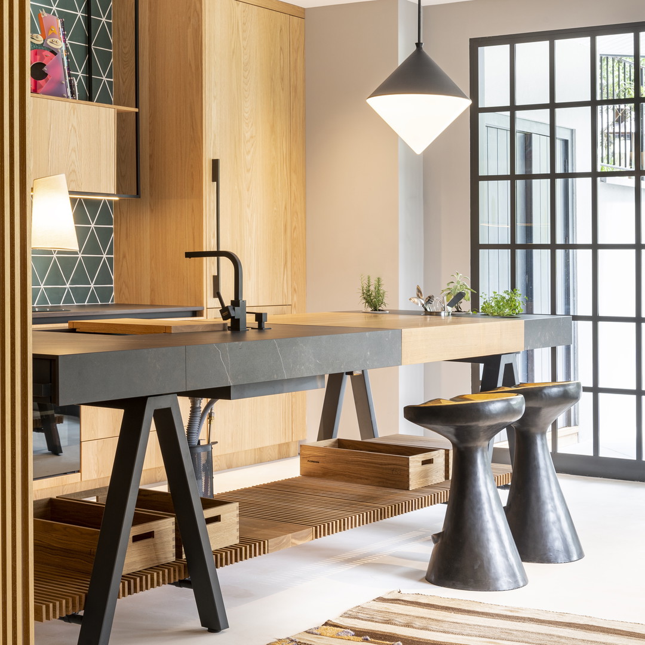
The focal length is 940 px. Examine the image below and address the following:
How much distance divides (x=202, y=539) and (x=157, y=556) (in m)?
0.17

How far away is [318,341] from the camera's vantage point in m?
2.72

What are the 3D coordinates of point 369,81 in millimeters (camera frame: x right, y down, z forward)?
(277, -1424, 5570)

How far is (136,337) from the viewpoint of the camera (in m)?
2.67

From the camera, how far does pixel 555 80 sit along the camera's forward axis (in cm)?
518

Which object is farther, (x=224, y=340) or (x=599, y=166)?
(x=599, y=166)

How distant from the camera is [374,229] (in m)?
5.56

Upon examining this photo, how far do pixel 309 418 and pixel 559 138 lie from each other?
87.6 inches

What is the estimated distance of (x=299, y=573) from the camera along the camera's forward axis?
343cm

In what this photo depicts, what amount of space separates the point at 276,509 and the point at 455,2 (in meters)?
3.49

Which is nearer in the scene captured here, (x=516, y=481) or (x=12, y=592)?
(x=12, y=592)

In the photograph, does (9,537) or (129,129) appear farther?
(129,129)

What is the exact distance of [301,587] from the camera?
3240 millimetres

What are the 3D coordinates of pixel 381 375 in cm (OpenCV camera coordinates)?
(35, 31, 554)

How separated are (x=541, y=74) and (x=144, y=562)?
12.3 ft

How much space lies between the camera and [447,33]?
5520 mm

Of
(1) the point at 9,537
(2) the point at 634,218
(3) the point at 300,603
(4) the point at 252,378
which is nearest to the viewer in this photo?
(1) the point at 9,537

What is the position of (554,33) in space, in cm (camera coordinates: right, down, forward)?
(127, -158, 516)

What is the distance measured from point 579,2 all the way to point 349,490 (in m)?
3.09

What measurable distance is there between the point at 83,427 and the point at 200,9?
2.29m

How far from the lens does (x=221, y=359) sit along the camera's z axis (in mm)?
2443

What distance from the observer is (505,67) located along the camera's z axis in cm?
533

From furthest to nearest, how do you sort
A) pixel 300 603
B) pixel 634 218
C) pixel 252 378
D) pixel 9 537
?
pixel 634 218
pixel 300 603
pixel 252 378
pixel 9 537
